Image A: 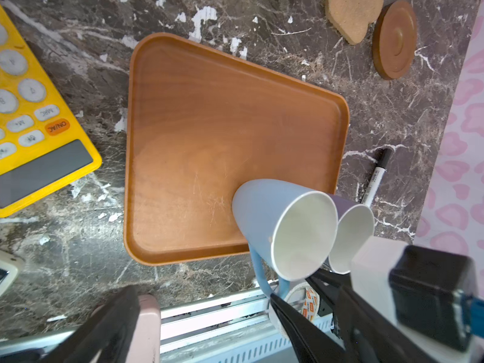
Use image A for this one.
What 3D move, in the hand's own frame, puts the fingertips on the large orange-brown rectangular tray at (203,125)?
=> 33 millimeters to the left; 37 millimeters up; 172 millimeters forward
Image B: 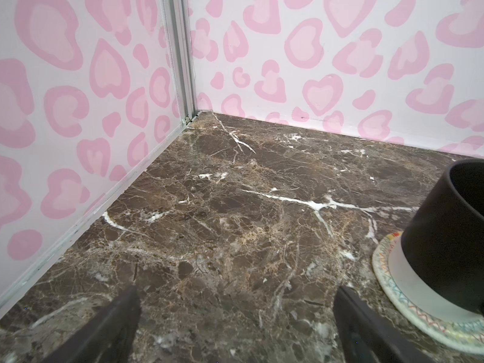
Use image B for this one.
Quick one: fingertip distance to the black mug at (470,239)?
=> approximately 155 millimeters
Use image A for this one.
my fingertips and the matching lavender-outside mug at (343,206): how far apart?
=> approximately 205 millimeters
